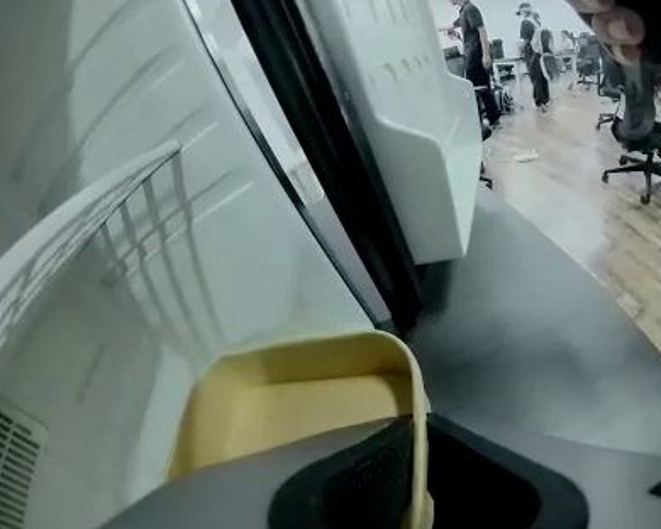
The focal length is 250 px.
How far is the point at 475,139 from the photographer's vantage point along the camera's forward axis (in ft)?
1.337

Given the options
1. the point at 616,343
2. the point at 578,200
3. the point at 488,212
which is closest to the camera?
the point at 616,343

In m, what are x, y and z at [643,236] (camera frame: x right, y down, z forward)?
(1.723, -0.240, 0.768)

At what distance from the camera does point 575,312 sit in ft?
0.619

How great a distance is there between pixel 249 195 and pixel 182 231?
0.195 ft

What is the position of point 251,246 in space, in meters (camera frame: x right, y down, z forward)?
(-0.058, -0.013, 0.196)

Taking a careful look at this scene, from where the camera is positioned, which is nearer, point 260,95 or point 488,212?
point 260,95

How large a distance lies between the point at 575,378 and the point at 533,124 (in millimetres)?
3837

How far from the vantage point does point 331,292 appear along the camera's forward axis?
22.5 cm

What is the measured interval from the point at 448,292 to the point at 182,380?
1.106 ft

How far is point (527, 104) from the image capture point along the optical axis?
3.032 meters

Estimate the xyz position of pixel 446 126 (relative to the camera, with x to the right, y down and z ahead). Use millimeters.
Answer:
(183, -244, 385)

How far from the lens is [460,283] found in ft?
1.002

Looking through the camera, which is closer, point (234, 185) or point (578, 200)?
point (234, 185)

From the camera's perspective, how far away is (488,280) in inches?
11.21

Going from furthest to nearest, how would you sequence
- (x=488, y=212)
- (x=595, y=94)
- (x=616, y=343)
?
(x=595, y=94), (x=488, y=212), (x=616, y=343)

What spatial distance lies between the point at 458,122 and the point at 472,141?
44mm

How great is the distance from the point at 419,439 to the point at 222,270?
183 mm

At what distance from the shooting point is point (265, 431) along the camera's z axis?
6.38 inches

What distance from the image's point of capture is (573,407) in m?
0.132

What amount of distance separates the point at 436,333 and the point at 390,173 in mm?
184

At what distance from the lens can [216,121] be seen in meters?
0.148

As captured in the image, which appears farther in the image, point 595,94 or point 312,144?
point 595,94
